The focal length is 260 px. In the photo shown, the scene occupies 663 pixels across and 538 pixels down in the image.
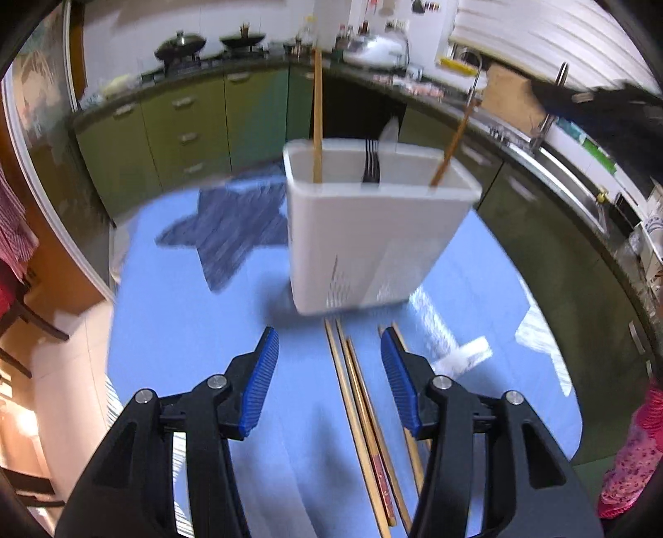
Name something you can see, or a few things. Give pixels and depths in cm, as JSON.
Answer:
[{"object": "blue striped cloth", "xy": [231, 223], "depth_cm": 34.0}, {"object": "blue table", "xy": [187, 331], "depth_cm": 23.9}, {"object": "dark fork", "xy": [372, 162], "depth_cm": 18.7}, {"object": "white plastic utensil holder", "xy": [372, 231], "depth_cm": 17.5}]

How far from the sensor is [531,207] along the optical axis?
0.555 meters

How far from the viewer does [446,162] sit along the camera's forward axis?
0.193m

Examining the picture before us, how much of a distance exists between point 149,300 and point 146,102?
1.294 metres

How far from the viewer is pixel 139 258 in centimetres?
28.6

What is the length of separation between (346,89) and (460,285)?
1.054 meters

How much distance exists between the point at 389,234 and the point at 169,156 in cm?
152.9

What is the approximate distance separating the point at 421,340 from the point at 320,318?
0.378ft

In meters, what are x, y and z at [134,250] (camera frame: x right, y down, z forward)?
(-0.286, -0.031, 0.294)

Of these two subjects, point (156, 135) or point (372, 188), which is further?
point (156, 135)

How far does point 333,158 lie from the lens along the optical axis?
0.186 m

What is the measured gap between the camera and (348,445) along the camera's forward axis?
0.628ft

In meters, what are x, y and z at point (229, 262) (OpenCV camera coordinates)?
(-0.123, -0.011, 0.299)

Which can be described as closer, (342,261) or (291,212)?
(291,212)

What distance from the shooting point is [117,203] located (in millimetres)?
1123

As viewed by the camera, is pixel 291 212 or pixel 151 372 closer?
pixel 291 212

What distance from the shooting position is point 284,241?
32.9cm

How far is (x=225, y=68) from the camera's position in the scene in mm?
959
